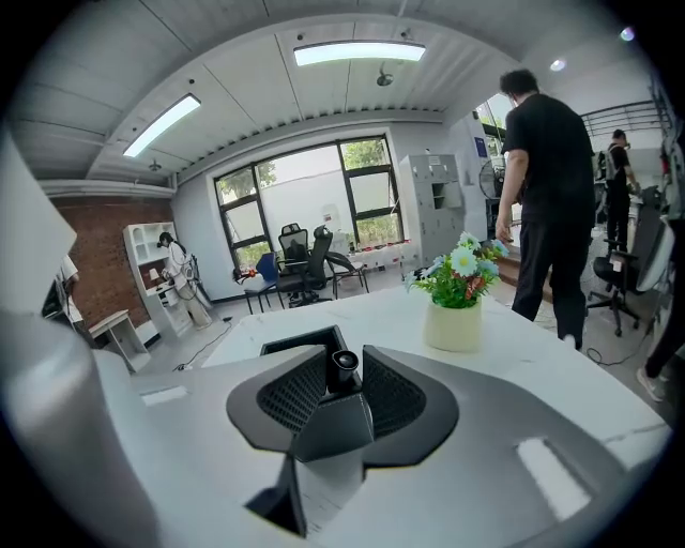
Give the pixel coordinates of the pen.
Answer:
(344, 368)

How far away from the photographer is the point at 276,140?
7.473ft

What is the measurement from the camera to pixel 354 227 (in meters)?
2.988

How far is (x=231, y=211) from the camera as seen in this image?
2.825 meters

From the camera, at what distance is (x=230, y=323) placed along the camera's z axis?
2.081m

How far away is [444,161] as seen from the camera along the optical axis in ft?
6.872

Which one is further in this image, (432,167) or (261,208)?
(261,208)

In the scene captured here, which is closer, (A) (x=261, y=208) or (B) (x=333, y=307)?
(B) (x=333, y=307)

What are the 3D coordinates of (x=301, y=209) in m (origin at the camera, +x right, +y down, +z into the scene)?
(-0.784, -1.124, 2.879)

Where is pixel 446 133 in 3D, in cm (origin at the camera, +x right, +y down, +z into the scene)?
(207.5, -271.5, 231.2)

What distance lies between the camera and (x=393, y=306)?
398 millimetres

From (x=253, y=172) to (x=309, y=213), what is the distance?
140.2 cm

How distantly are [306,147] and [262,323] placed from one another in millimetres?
3273

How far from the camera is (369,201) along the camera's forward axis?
2.912 m

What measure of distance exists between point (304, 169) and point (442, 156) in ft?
7.961

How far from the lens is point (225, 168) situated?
7.881 ft

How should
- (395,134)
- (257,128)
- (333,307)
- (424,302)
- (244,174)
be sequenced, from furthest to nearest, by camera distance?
1. (244,174)
2. (395,134)
3. (257,128)
4. (333,307)
5. (424,302)

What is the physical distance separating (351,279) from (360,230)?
41.33 inches
